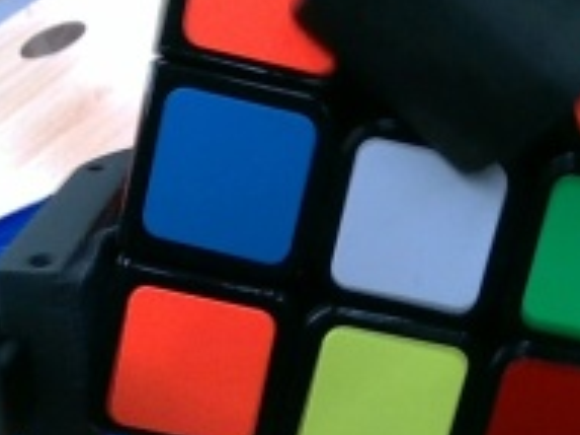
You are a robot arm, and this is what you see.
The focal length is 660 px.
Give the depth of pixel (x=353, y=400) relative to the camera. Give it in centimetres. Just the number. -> 7.3
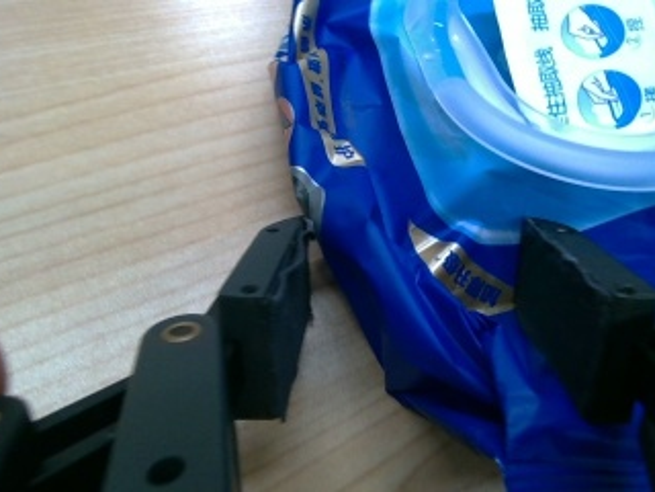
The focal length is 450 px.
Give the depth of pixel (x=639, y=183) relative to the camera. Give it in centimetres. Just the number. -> 7.7
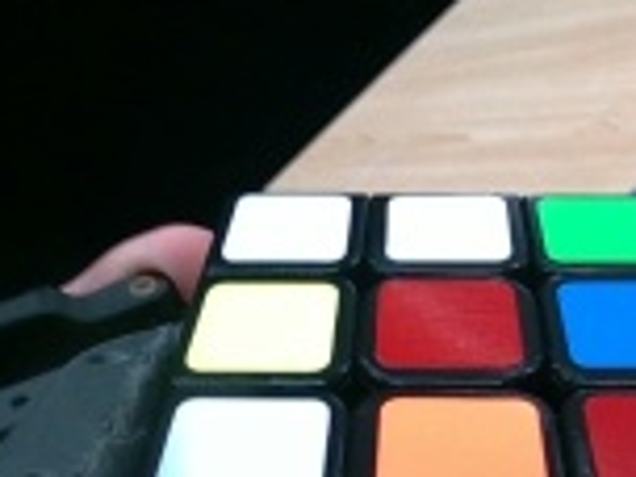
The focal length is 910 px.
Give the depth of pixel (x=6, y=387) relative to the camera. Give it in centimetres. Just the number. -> 14.7
